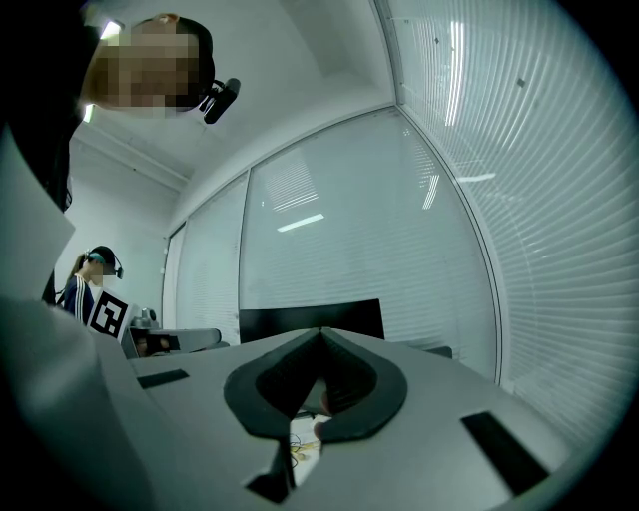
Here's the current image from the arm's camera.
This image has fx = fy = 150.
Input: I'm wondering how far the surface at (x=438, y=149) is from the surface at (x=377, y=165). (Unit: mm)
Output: Straight line: 317 mm.
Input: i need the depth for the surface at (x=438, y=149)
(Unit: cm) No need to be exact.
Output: The camera is 52 cm from the surface at (x=438, y=149).
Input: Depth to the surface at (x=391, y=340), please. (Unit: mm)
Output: 483 mm or so.
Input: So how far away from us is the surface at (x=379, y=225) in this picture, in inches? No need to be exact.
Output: Around 24 in.
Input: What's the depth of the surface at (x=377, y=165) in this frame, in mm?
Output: Looks like 676 mm.
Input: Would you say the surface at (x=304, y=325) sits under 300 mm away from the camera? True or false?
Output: False.
